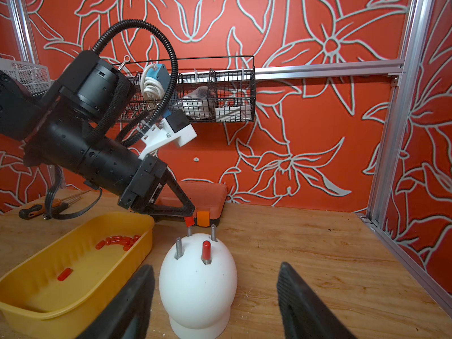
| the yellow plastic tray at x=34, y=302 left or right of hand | Left |
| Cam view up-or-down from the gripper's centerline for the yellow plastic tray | Down |
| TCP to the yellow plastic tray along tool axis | 128 mm |
